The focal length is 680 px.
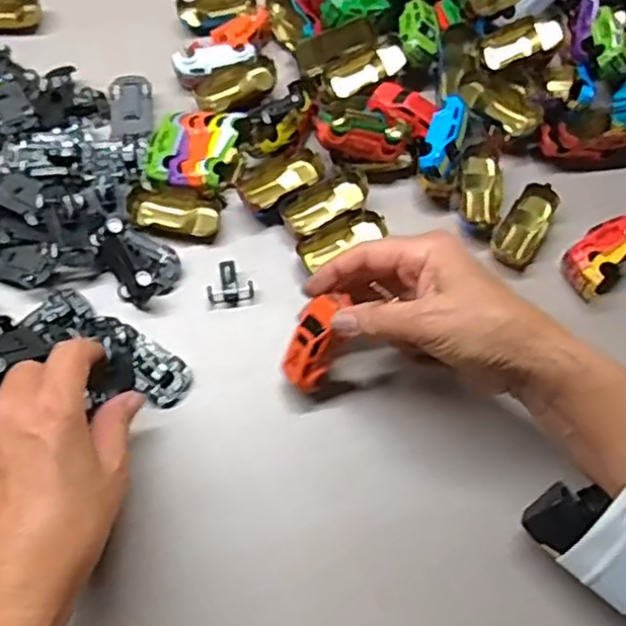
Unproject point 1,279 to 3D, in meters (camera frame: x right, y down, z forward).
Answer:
(-0.210, -0.023, 0.452)

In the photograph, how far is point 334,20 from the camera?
20.92 inches

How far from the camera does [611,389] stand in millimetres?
353

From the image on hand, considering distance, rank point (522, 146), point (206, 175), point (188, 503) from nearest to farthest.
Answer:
point (188, 503) < point (206, 175) < point (522, 146)

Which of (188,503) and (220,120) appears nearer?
(188,503)

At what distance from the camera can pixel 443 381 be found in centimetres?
43.4

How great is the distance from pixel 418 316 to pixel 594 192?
0.754ft

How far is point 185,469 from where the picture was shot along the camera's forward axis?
0.421 meters

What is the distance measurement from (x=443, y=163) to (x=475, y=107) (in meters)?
0.059

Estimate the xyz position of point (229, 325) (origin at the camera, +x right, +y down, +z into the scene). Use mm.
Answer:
(-56, 9, 453)

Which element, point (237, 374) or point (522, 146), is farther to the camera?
point (522, 146)

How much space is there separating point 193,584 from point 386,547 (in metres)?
0.120

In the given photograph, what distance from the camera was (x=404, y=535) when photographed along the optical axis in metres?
0.424

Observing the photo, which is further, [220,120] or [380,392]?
[220,120]

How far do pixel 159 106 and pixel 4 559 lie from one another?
350 mm

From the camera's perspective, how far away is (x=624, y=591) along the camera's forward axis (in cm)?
35.6

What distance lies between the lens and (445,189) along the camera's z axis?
48.0 cm

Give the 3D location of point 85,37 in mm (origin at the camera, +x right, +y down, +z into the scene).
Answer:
(-185, -223, 549)

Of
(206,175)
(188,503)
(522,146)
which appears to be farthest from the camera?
(522,146)

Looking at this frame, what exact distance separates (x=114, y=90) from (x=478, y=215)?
0.944 feet

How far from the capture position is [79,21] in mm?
555

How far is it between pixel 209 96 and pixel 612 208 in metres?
0.317

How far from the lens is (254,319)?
455mm
